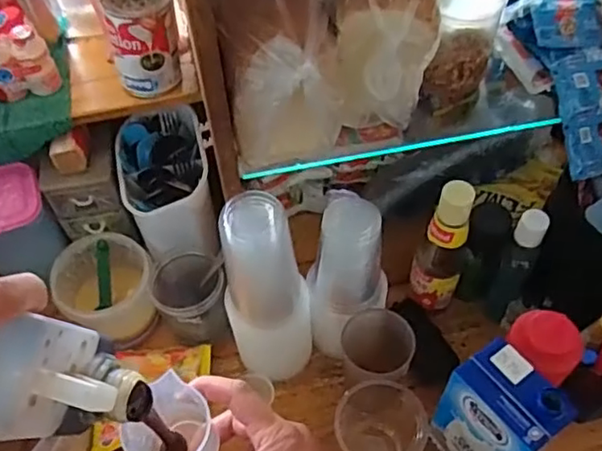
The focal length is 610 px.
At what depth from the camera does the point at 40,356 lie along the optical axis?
0.28 m

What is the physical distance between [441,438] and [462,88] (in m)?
0.37

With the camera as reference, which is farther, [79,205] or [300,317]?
[79,205]

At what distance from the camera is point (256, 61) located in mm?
491

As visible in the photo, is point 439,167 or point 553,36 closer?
point 553,36

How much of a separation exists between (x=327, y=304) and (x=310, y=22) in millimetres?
310

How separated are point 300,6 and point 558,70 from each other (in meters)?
0.28

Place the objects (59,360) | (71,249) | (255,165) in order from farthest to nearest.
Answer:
(71,249) → (255,165) → (59,360)

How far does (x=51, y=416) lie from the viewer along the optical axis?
0.997ft

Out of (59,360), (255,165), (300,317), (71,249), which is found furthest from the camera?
(71,249)

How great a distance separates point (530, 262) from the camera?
2.298 ft

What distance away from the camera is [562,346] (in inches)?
21.30

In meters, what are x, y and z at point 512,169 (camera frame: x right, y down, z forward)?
(0.269, -0.070, 0.788)

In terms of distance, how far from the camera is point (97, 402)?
0.29 m

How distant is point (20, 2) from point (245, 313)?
0.45 metres

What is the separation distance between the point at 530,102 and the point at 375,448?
439mm

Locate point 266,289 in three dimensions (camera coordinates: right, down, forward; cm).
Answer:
(-3.5, 6.5, 61.4)

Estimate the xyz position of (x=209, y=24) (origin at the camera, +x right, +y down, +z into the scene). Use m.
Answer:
(-0.066, -0.145, 0.454)

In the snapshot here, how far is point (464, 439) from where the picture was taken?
1.927 ft

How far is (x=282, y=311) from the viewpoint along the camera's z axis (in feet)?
2.13

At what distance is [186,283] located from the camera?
0.79 meters

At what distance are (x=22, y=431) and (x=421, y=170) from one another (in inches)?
22.88

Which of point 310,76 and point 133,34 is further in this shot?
point 133,34
